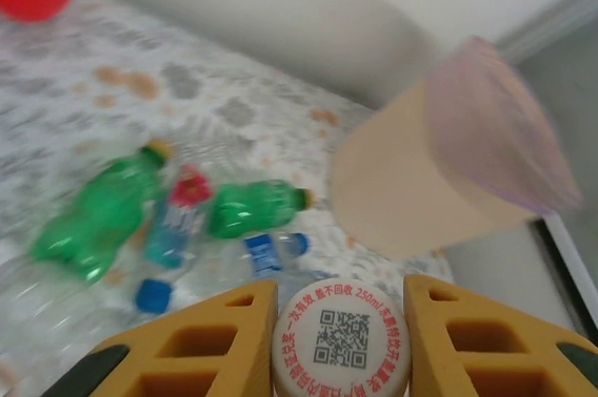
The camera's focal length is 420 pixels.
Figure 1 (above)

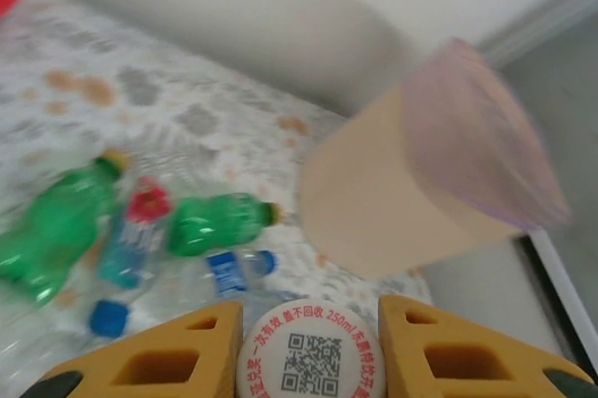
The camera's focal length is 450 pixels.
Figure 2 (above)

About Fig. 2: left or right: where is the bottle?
left
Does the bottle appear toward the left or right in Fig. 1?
left
